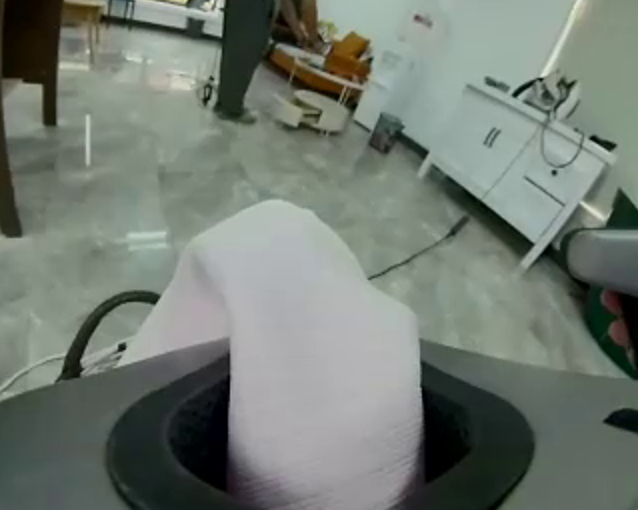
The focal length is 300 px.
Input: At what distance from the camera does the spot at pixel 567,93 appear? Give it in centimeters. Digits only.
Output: 131.7
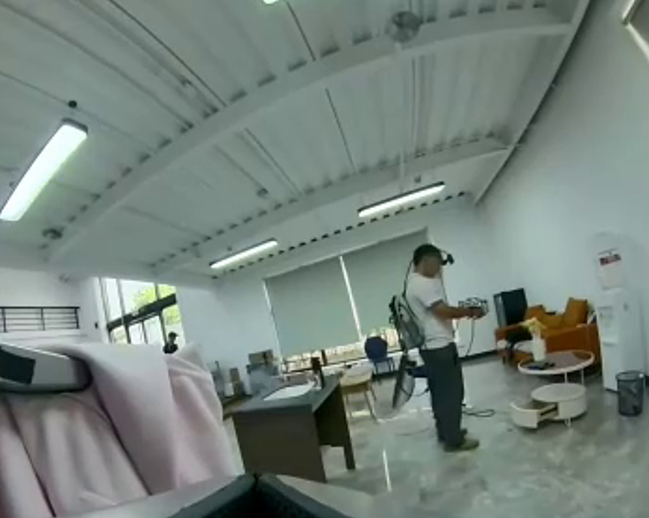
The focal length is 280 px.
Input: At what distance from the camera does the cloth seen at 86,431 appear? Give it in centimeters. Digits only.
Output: 13.5
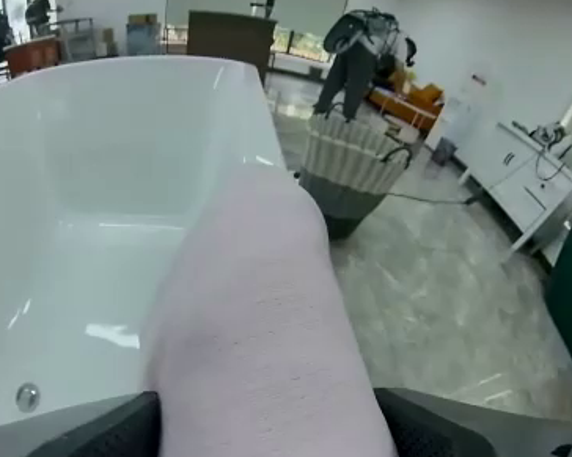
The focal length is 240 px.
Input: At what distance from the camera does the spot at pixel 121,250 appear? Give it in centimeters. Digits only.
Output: 59.6
